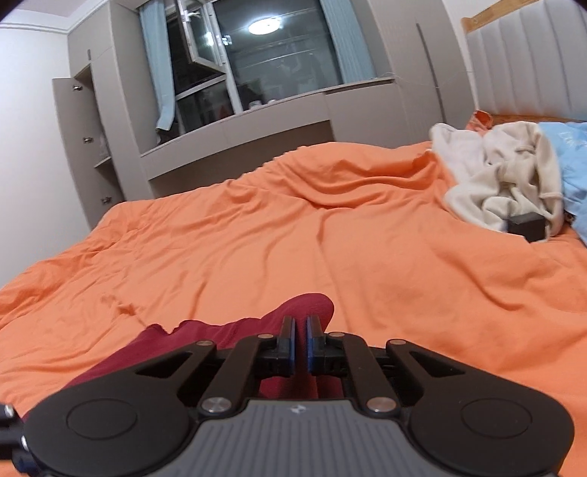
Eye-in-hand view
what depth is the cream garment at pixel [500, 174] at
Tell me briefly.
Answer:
It's 0.408 m away.
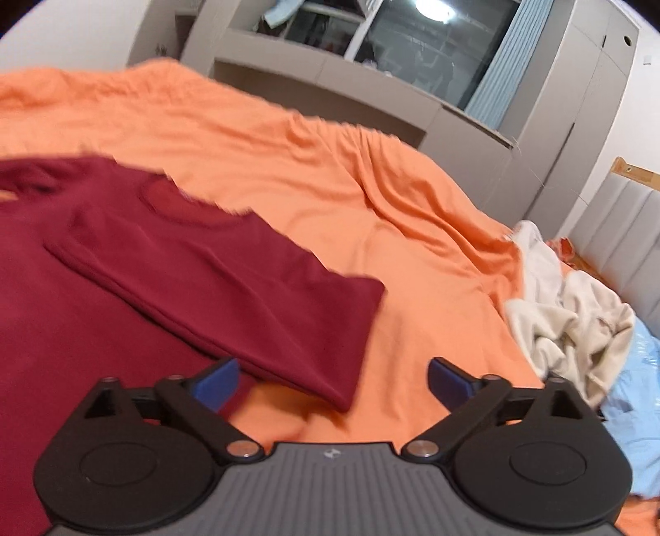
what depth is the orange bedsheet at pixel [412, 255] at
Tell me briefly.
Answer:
It's 0.472 m away.
